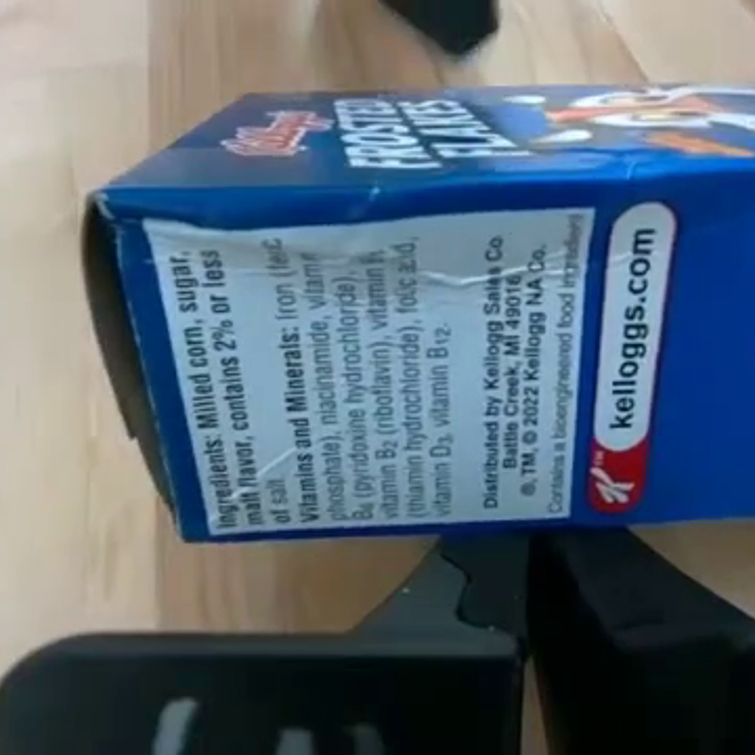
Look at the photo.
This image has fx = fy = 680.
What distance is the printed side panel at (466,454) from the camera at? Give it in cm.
About 7.2cm.
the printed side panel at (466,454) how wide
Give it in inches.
About 1.5in.
